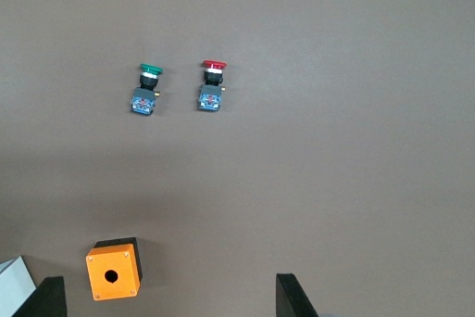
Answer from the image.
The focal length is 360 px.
The distance from the fingertips to the red cap is 449mm.
The straight-line distance between the gripper tips and the orange box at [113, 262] is 446mm.
